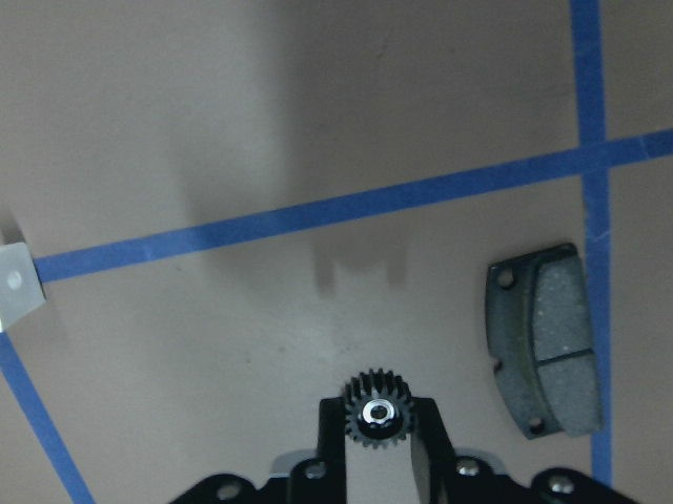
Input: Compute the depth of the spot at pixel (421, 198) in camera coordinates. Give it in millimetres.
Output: about 183 millimetres
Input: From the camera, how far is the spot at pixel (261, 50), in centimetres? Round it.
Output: about 16 centimetres
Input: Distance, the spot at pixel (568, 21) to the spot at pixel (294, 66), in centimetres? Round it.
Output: about 9 centimetres
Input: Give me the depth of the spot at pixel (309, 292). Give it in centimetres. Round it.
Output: about 19 centimetres
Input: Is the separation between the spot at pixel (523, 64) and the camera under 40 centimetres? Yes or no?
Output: yes
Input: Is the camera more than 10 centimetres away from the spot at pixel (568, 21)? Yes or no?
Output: yes
